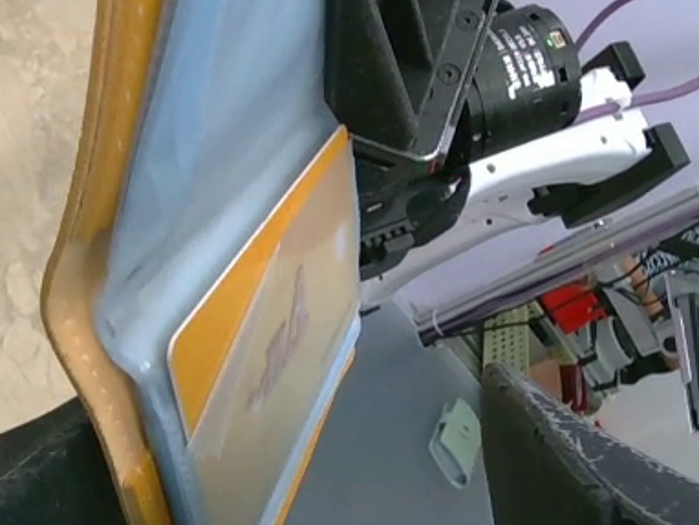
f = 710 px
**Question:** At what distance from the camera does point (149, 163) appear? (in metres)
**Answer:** Around 0.08 m

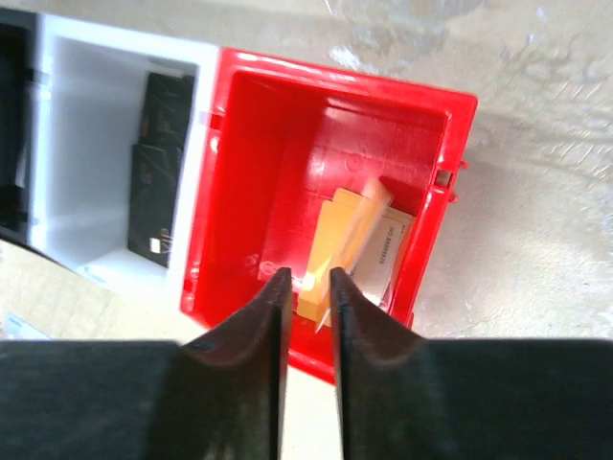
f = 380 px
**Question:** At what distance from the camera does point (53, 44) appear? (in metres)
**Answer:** Around 0.21 m

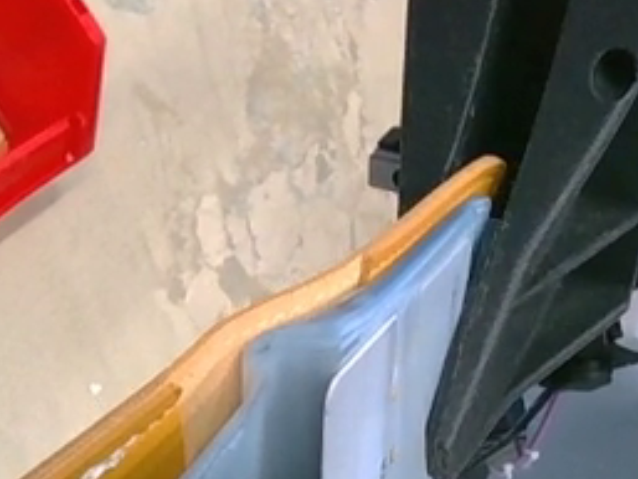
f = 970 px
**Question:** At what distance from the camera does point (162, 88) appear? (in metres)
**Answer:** Around 0.58 m

